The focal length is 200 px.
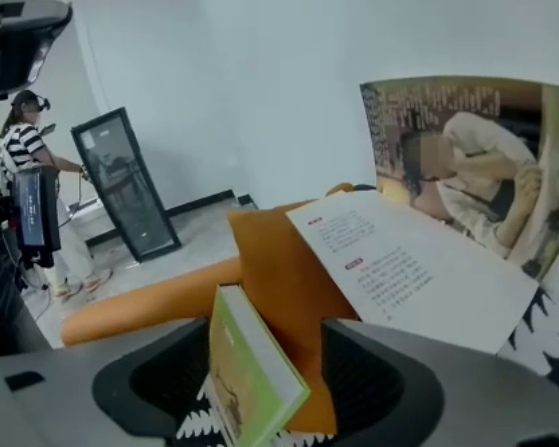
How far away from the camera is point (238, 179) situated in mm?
1864

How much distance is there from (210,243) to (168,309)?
133.9 cm

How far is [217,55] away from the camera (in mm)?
1088

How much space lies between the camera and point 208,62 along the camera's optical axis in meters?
1.445

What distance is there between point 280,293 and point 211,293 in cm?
13.9

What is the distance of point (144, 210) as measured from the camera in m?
1.315

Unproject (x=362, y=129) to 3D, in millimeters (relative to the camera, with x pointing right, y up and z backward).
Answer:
(120, 134, -271)

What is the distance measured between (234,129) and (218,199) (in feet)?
3.110

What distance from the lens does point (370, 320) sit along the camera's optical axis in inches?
4.80

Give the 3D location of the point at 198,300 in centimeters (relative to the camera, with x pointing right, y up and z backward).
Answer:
(-12.9, -12.4, -30.0)

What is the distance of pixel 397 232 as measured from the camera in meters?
0.180

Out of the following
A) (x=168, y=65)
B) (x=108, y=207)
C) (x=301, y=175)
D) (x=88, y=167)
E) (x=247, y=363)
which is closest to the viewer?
(x=247, y=363)

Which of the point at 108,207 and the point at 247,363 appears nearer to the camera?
the point at 247,363

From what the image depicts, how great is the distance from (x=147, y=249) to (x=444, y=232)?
71.49 inches

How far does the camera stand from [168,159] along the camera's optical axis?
171.8 centimetres

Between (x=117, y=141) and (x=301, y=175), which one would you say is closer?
(x=301, y=175)

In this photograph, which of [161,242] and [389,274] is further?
[161,242]

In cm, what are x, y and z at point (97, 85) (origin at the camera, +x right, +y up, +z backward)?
(-157.0, 124.4, -117.1)

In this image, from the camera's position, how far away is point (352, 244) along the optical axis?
17.5 cm

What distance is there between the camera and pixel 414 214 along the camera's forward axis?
204 mm

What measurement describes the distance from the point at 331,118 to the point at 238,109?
88.9 centimetres

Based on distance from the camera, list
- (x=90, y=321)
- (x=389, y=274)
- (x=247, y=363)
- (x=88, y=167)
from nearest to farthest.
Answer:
(x=389, y=274)
(x=247, y=363)
(x=90, y=321)
(x=88, y=167)

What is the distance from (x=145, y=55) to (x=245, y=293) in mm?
2127
